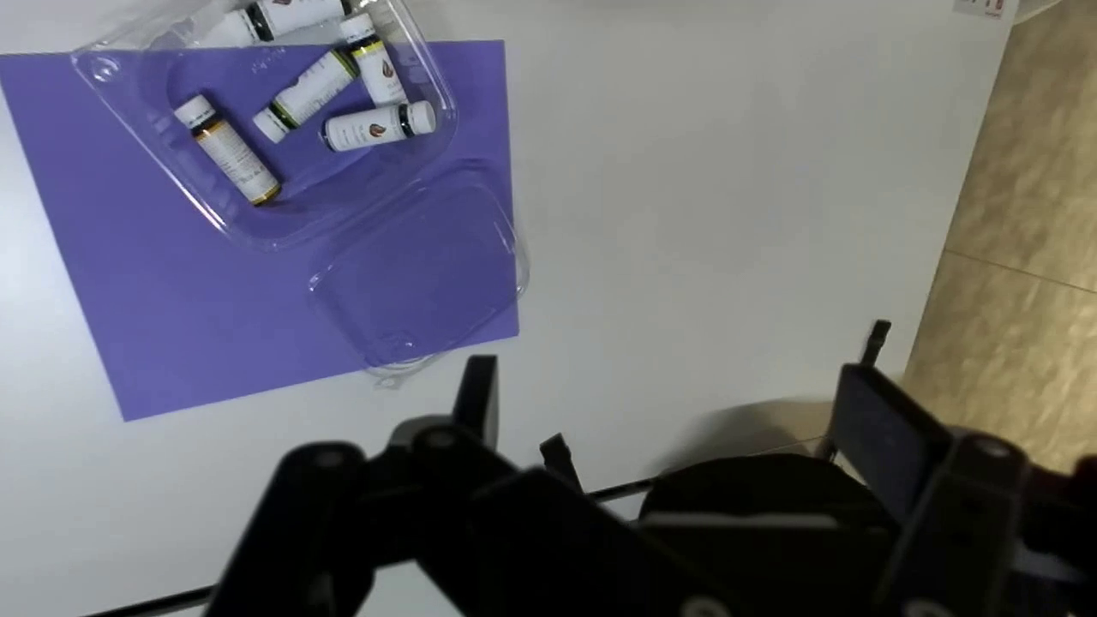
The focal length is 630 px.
spatial distance the container at [265, 230] to the lid at [419, 271] (centimetres) = 12.4
the lid real width (centimetres) = 17.5
depth to the purple sheet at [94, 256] (centimetres) = 43.5
